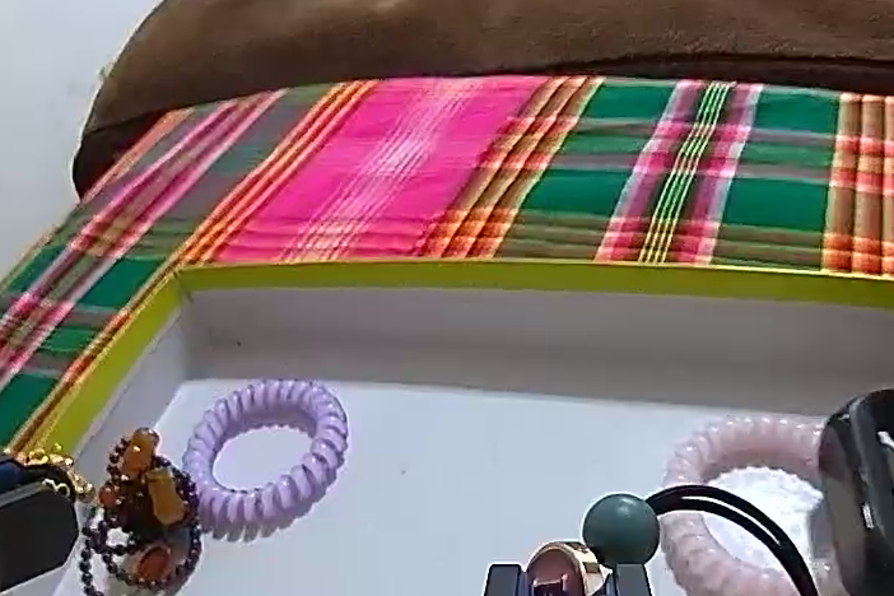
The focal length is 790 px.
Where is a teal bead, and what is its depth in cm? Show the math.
Pixel: (617, 530)
Edges: (582, 534), (658, 525)
Apparent size = √((658 - 582)² + (534 - 525)²) = 77 px
True size ≈ 1.3 cm
Distance from the camera = focal length × true size / apparent size = 790 × 1.3 / 77 = 13.3 cm
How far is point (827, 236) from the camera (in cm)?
25.4
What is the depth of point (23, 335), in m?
0.30
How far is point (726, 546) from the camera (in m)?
0.17
